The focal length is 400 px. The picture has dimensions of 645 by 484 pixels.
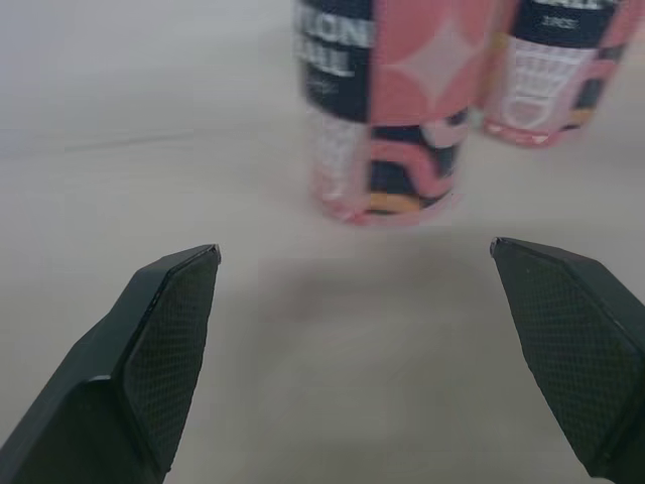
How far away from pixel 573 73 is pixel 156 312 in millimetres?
202

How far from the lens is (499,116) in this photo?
202mm

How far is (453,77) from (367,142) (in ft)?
0.115

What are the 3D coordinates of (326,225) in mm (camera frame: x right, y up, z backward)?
(1, 6, -172)

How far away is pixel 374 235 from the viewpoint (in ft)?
0.547

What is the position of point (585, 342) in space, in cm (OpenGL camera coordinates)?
(4.4, -1.8, -6.7)

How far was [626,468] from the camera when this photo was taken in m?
0.060

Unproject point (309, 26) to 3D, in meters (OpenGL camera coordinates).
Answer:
(-0.005, 0.068, -0.127)

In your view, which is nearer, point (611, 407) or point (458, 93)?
point (611, 407)

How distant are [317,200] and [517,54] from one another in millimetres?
113

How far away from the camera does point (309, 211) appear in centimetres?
17.8

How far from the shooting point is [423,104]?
133 millimetres

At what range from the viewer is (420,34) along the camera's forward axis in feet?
0.385

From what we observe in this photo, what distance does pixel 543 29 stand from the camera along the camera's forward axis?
6.69 inches

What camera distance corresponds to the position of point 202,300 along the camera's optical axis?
3.41 inches

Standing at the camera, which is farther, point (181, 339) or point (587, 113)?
point (587, 113)

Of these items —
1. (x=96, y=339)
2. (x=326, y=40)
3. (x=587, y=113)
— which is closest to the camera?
(x=96, y=339)

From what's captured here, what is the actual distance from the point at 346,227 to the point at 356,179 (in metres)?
0.024

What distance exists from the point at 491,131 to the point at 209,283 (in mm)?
178

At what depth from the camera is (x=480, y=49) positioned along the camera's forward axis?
0.127 meters

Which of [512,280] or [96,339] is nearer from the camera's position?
[96,339]

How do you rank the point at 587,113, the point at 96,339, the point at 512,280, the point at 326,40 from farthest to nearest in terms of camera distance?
1. the point at 587,113
2. the point at 326,40
3. the point at 512,280
4. the point at 96,339

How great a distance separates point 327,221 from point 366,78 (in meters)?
0.065
